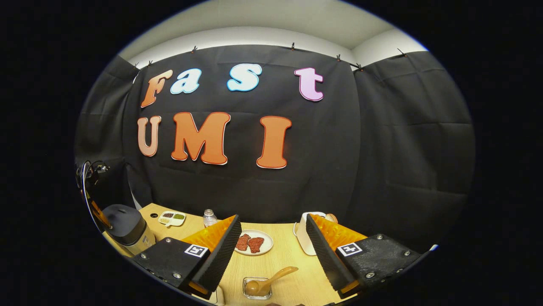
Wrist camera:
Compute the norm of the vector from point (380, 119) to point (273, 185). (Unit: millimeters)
Just about 820 mm.

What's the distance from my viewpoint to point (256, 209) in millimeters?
About 712 mm from the camera.

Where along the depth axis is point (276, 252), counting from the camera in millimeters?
Roughly 430 mm.

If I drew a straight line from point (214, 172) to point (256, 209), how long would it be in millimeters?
323 mm or so.

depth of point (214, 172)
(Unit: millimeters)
Roughly 677 mm from the viewpoint.

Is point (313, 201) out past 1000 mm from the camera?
no

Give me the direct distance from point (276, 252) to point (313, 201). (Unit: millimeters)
Just about 414 mm.

